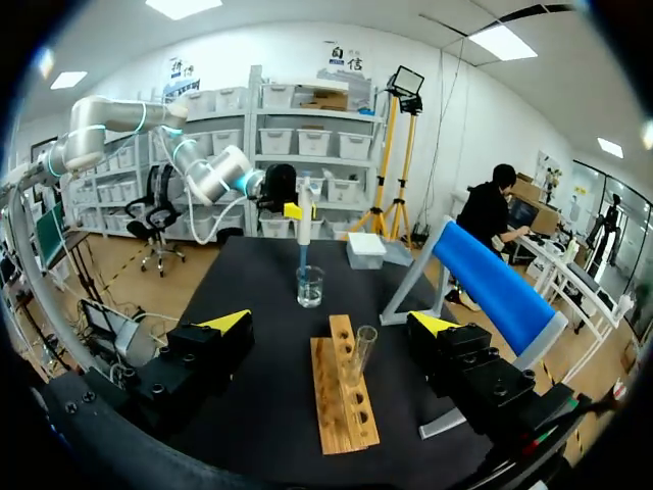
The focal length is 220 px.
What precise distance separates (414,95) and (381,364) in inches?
76.34

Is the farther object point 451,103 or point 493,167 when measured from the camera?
point 493,167

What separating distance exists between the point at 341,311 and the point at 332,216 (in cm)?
183.7

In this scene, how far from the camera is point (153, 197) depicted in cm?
155.5

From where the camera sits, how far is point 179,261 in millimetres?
1751

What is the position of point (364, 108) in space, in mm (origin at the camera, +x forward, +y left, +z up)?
(1678, -306, 1166)

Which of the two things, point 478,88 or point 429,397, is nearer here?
point 429,397

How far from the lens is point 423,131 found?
2.151 m

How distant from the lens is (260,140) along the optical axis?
1758 millimetres

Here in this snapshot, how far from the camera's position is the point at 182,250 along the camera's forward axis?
192.6cm

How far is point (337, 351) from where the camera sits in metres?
0.302

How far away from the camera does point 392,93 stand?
1.410 metres

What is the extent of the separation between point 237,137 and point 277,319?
1.713m

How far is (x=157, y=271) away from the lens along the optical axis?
61.45 inches

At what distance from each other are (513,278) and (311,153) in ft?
5.878

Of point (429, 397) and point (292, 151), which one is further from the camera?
point (292, 151)

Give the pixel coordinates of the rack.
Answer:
(341, 404)

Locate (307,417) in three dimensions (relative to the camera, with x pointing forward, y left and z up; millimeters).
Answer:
(258, 38, -289)
